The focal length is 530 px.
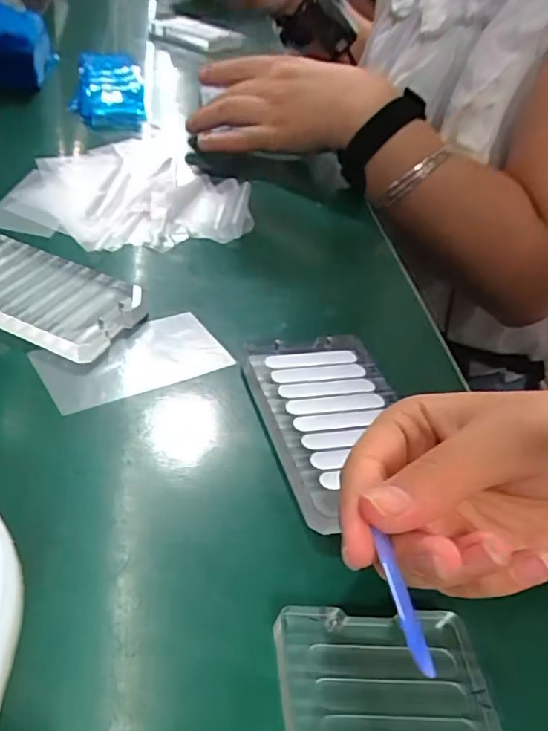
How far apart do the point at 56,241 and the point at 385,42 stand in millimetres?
403

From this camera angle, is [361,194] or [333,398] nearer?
[333,398]

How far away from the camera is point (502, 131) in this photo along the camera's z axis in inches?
20.10

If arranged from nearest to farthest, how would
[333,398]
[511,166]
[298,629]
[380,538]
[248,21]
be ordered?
1. [380,538]
2. [298,629]
3. [333,398]
4. [511,166]
5. [248,21]

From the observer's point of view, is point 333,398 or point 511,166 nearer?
point 333,398

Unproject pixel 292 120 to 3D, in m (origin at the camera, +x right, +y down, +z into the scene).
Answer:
(0.006, -0.188, 0.515)

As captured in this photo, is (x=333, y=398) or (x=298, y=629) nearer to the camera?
(x=298, y=629)

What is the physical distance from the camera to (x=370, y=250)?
543 millimetres

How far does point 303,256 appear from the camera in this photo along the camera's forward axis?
21.03 inches

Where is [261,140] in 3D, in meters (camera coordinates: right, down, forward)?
(-0.020, -0.180, 0.524)

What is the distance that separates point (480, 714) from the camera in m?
0.17

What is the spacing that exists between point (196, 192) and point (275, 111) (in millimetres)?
106

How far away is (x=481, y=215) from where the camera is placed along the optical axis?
0.48 meters

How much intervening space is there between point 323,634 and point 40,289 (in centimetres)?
25.0

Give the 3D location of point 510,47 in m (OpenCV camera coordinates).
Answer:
(0.152, -0.205, 0.479)

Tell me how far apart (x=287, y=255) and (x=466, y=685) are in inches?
16.16

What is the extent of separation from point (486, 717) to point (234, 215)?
355 millimetres

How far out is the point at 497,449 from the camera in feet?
0.57

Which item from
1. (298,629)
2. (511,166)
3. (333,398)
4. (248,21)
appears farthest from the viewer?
(248,21)

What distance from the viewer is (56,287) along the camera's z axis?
12.63 inches

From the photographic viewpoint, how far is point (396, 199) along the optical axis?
19.15 inches

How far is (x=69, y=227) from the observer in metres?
0.40

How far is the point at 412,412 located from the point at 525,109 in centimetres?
36.9
